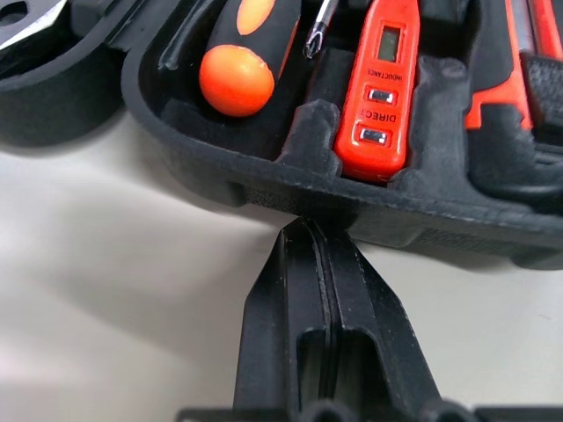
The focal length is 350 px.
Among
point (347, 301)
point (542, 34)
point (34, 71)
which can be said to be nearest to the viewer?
point (347, 301)

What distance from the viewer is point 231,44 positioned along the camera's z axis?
100 mm

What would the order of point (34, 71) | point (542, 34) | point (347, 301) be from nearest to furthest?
point (347, 301)
point (34, 71)
point (542, 34)

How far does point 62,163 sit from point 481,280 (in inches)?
5.24

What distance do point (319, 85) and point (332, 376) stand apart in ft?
0.265

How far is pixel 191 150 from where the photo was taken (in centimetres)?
7.6

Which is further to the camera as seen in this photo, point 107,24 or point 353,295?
point 107,24

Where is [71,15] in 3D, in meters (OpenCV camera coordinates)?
(-0.061, -0.057, 0.100)

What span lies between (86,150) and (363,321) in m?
0.099

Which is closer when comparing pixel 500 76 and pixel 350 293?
pixel 350 293

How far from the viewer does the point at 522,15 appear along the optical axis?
124 mm

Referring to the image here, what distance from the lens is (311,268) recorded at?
6.9 cm

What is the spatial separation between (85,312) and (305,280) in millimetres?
63

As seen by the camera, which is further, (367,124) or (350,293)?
(367,124)

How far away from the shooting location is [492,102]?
10.3cm

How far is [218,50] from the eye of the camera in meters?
0.099

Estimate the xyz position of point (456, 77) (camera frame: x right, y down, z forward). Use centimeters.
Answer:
(5.5, -4.2, 10.7)

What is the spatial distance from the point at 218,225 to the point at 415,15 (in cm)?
9.4

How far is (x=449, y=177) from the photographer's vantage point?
90mm

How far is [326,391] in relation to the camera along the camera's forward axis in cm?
6.2

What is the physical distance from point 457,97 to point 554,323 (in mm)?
71

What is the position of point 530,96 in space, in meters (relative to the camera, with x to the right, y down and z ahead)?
(0.078, -0.036, 0.106)

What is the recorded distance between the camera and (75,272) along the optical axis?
0.095 m
